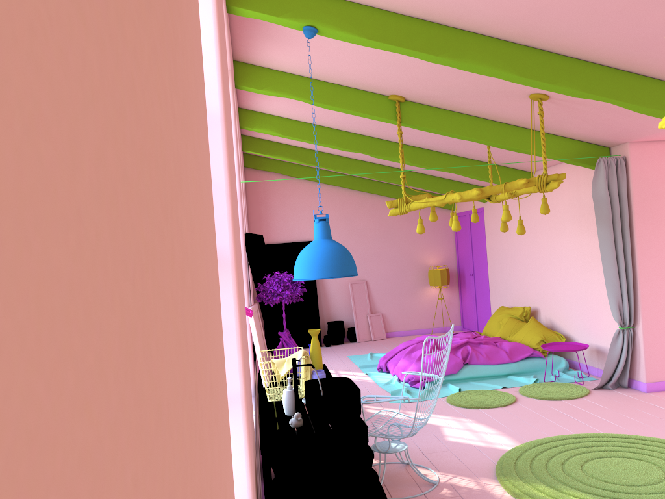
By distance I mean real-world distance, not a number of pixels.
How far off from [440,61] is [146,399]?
15.7ft

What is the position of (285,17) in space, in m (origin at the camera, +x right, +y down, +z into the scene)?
(-0.37, -1.86, 4.49)

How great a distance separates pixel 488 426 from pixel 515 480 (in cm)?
154

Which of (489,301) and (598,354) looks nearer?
(598,354)

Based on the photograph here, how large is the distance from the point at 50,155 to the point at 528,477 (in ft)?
15.8

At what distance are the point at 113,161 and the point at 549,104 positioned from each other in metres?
6.33

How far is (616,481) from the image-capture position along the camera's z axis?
13.9ft

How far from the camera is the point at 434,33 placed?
466 centimetres

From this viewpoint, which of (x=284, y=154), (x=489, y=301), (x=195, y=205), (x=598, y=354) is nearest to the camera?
(x=195, y=205)

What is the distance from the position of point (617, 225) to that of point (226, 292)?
5805 millimetres

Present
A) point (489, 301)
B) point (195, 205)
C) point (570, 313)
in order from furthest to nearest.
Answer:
point (489, 301) > point (570, 313) > point (195, 205)

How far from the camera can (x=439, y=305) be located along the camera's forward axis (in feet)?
41.4

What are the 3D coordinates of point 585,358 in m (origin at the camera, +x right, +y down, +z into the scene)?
(3.49, 1.41, 7.94)

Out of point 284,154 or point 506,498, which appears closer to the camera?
point 506,498

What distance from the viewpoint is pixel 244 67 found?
6454 mm

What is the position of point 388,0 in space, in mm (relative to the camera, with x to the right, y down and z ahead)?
(429, -1971, 4451)

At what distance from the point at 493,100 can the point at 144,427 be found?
6361mm

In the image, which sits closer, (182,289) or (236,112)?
(182,289)

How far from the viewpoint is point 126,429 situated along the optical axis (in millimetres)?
305

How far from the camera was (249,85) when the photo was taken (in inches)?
254

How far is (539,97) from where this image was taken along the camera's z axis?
5777 mm

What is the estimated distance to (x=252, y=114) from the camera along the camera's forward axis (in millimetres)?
8449

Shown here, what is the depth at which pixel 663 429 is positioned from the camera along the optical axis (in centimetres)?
545
